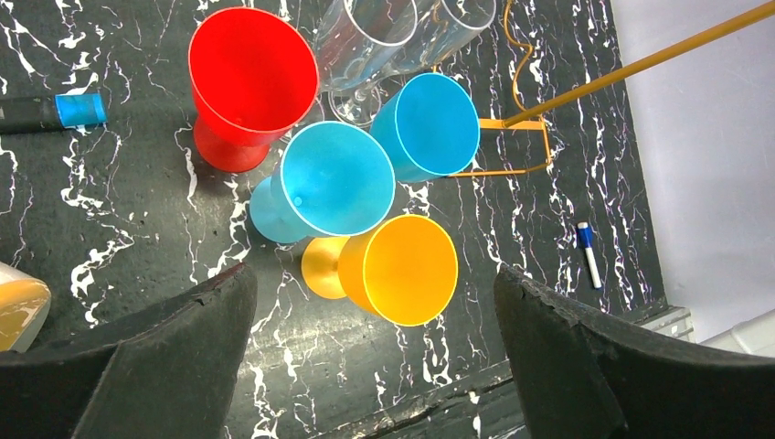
**Question:** If you slide a card upward over the picture from the bottom, which of the red cup @ (251,58) or the yellow cup @ (388,267) disappears later?
**Answer:** the red cup

**Question:** Which piece, right or left, would the red cup @ (251,58) land in if the picture were sliced top to bottom at a point between the yellow cup @ (388,267) and the red cup @ (251,58)?
**Answer:** left

**Question:** Suppose you tipped the photo onto its side so its top edge faced right. Which of the red cup @ (251,58) or the yellow cup @ (388,267) would sit nearer the left edge?
**Answer:** the yellow cup

